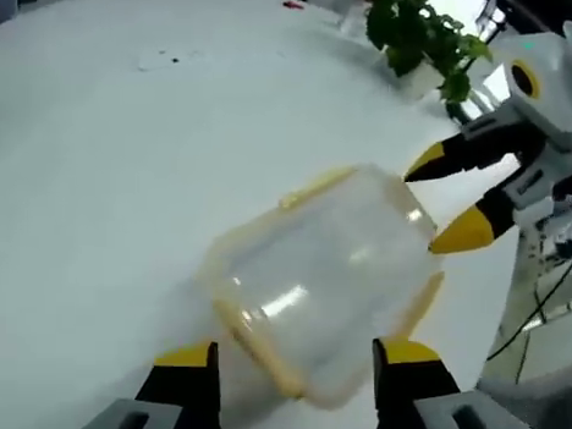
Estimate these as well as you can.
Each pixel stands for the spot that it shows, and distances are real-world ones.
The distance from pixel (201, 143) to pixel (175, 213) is 8.2 centimeters.
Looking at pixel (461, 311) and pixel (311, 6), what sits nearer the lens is pixel (461, 311).
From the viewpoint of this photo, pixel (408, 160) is 38.8 centimeters away.
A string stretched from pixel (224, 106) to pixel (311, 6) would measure 93.2 centimeters.
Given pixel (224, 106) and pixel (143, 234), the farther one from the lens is pixel (224, 106).
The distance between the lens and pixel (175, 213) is 19.5 centimeters.
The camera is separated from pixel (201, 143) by 23.9 centimeters.
